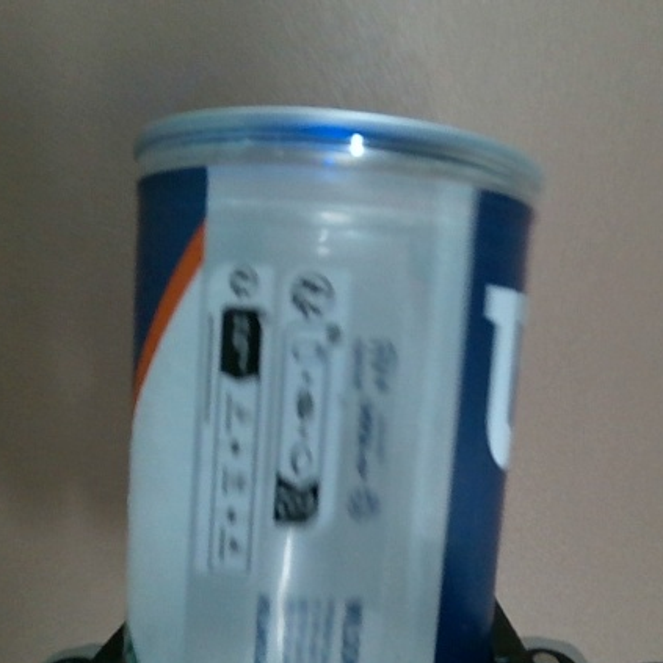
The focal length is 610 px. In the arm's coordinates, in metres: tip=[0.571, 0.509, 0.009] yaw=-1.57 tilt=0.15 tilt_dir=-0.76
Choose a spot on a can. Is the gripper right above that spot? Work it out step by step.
Can: pixel (333, 254)
Spot straight below the gripper: (321, 585)
Gap right in the picture ≈ -0.002 m
Gap up in the picture ≈ 0.077 m
Picture right, in the arm's axes = (cos(yaw), sin(yaw)) = (cos(-1.57), sin(-1.57)) = (0.001, -1.000)
Picture up, in the arm's axes = (-sin(yaw), cos(yaw)) = (1.000, 0.001)
Move = gap right × picture right + gap up × picture up = -0.002 × (0.001, -1.000) + 0.077 × (1.000, 0.001) = (0.077, 0.002) m
Goal = tip + move = (0.571, 0.509) + (0.077, 0.002) = (0.648, 0.511) m
Length of the move = √(0.077² + 0.002²) = 0.077 m
Lined up (within 0.02 m)? 0.077 ≥ 0.02, so no
